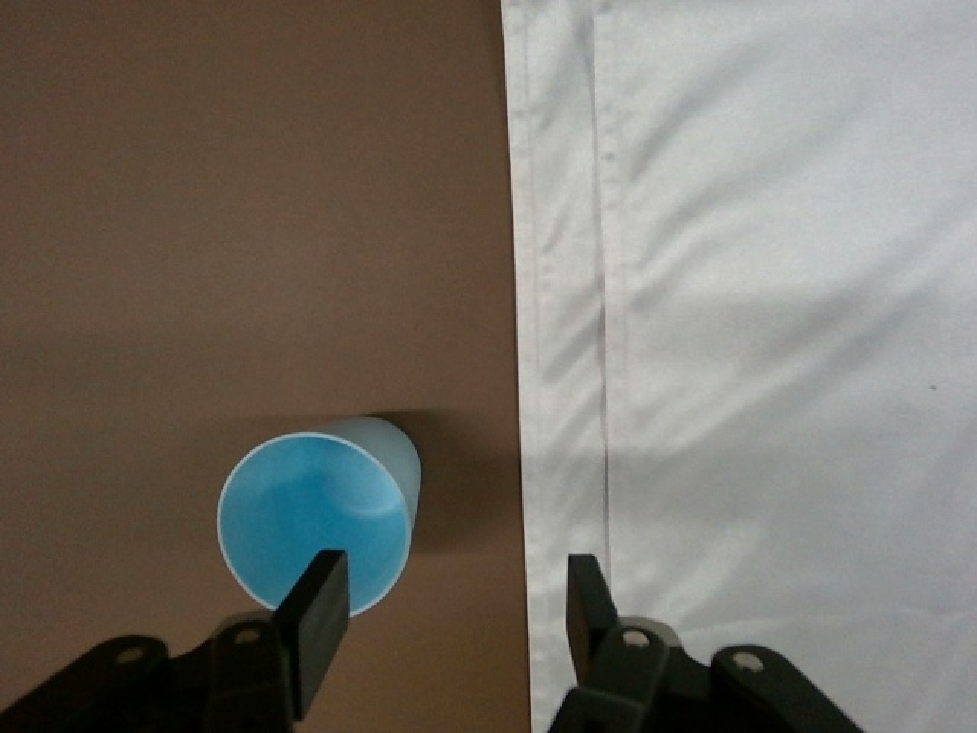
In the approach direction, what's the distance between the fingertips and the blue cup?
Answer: The gripper's remaining advance to be level with the blue cup is 14.3 cm.
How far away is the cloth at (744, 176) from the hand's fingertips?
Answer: The gap from the gripper tips to the cloth is around 23.2 cm.
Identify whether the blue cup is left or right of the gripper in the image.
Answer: Measured against the claw, the blue cup lies left.
